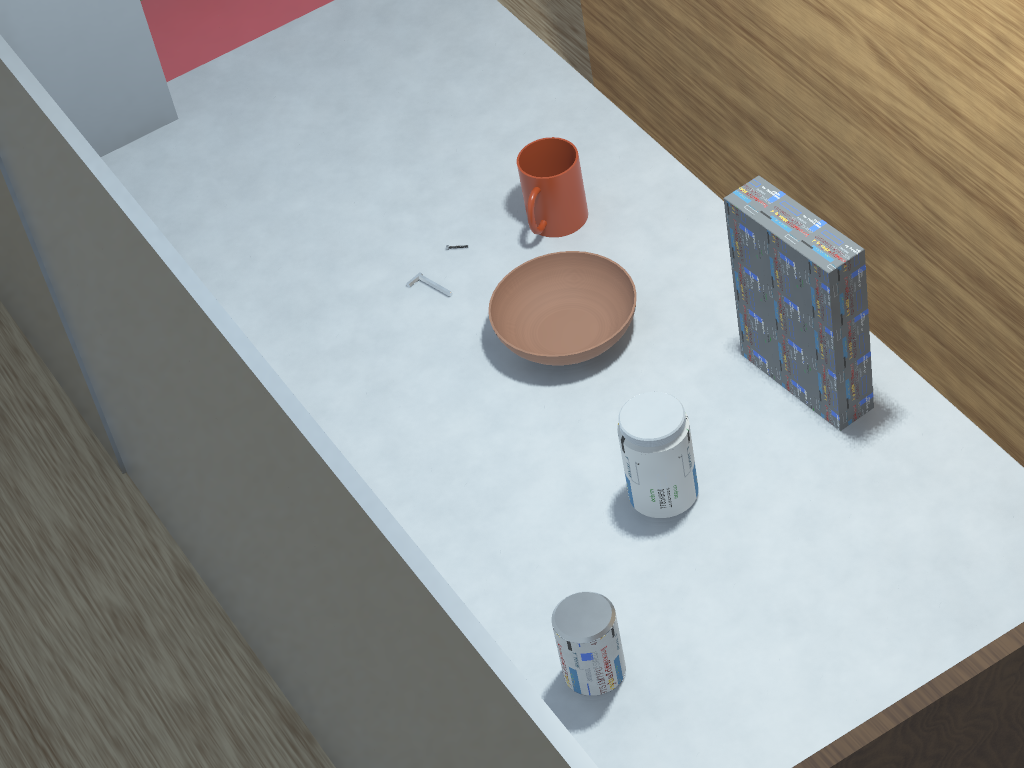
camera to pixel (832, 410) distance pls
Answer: roughly 2.99 m
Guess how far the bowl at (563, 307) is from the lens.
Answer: roughly 3.22 m
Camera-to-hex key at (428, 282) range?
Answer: roughly 3.29 m
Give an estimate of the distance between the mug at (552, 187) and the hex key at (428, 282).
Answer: roughly 0.22 m
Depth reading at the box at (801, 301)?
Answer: roughly 2.90 m
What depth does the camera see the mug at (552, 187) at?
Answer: roughly 3.26 m
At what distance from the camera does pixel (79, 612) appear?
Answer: roughly 3.81 m
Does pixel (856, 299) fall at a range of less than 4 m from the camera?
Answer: yes
